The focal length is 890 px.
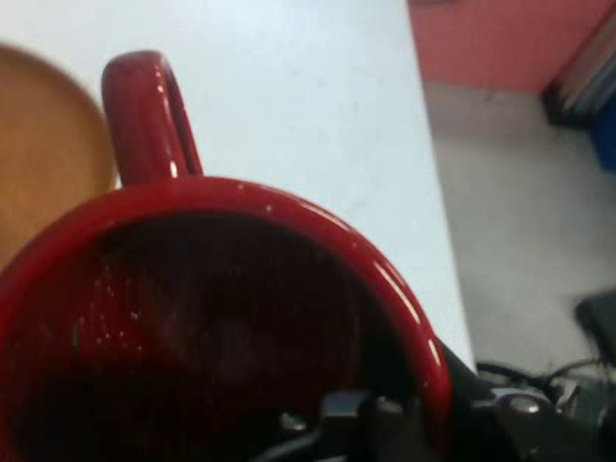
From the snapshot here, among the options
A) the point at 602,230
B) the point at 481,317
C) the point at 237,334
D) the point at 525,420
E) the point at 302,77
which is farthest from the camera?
the point at 602,230

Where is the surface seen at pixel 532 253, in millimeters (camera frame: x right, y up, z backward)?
(333, -34, -1345)

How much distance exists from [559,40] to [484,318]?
0.467m

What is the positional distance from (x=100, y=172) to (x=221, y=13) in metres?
0.163

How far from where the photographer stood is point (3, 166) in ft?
1.403

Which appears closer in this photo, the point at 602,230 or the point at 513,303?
the point at 513,303

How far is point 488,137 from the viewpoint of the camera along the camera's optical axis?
145.8 centimetres

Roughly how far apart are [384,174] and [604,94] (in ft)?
3.436

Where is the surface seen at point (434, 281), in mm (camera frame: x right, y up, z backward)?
(68, -27, -481)

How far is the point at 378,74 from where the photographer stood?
0.568 metres

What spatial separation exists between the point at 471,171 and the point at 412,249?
940 mm

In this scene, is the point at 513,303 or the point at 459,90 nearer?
the point at 513,303

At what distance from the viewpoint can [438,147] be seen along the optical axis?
4.642ft

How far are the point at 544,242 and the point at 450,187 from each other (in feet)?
0.528

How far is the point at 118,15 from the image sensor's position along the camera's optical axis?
0.526 metres

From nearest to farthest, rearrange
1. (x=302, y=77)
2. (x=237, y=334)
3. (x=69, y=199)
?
1. (x=237, y=334)
2. (x=69, y=199)
3. (x=302, y=77)

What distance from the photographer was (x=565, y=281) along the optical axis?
4.382 feet

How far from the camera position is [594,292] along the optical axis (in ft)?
4.408

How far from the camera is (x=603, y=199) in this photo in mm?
1460

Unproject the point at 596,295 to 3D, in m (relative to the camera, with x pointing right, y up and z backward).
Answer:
(0.421, -0.094, -1.339)

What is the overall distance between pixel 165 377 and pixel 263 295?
0.029m

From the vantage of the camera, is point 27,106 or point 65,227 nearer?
point 65,227

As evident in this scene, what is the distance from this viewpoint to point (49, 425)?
17.8 cm
